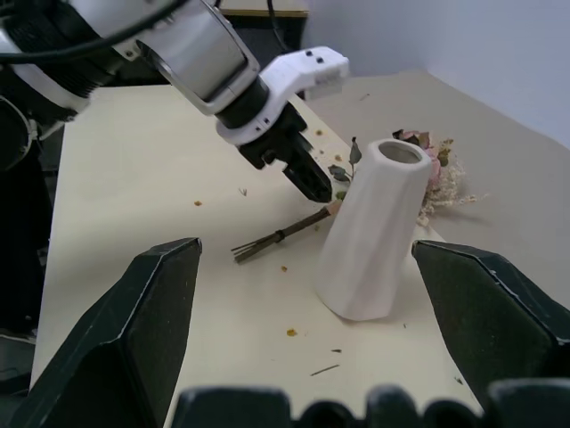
[request] By how much does the camera's distance to point (181, 311) exceed its distance to point (538, 306)?
[reply] 2.2 centimeters
[request] By how much does the camera's distance to point (74, 260) exceed its distance to point (427, 161)?
a. 18.9 centimeters b. 9.0 centimeters
[reply] b
[request] By how much does the camera's distance to point (166, 235) exceed its distance to point (217, 317)?
a. 6.7 centimeters b. 10.3 centimeters c. 2.8 centimeters d. 4.4 centimeters
[reply] a
[request] What's the z-distance of point (345, 299) from the camera?
a. 19.5 centimeters b. 28.9 centimeters
[reply] b
